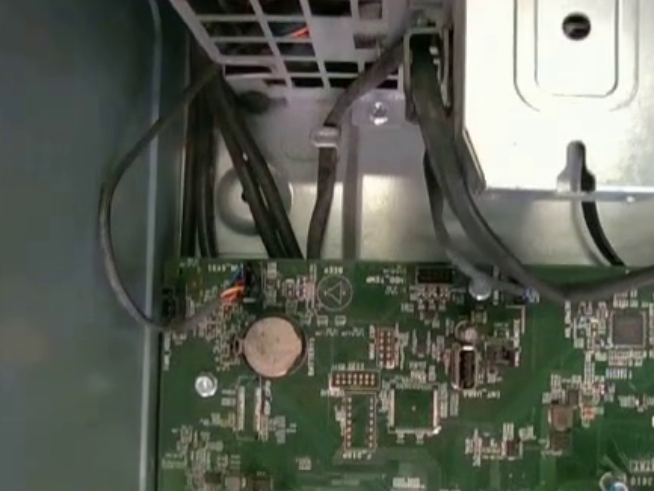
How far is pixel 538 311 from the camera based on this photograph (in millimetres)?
201

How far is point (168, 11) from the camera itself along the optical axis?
219 mm

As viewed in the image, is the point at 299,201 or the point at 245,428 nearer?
the point at 245,428

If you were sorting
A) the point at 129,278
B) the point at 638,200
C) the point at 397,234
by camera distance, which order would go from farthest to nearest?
the point at 397,234, the point at 129,278, the point at 638,200

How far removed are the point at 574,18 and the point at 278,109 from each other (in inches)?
5.07

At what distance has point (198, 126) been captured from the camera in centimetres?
23.5

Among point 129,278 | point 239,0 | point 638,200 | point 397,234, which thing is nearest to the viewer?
point 638,200

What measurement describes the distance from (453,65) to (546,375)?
0.113 m

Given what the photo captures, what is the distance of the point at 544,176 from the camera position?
125 millimetres

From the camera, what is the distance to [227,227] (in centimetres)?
23.3

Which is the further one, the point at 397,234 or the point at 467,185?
the point at 397,234

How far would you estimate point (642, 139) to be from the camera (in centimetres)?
12.4

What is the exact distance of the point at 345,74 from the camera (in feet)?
0.688

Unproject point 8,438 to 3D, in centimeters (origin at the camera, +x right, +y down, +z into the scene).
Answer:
(-6.8, 4.2, 13.2)

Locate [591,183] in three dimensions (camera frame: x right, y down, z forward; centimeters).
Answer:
(5.7, -1.4, 12.6)

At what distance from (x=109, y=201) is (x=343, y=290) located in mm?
79

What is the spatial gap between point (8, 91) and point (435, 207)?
0.322 feet

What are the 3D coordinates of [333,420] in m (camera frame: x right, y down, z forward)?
(0.002, 0.060, 0.204)

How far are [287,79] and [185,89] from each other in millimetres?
38

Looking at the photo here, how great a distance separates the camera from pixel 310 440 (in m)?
0.204

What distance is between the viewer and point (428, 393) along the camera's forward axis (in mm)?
202

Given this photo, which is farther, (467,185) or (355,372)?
(355,372)

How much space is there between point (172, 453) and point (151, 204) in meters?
0.086
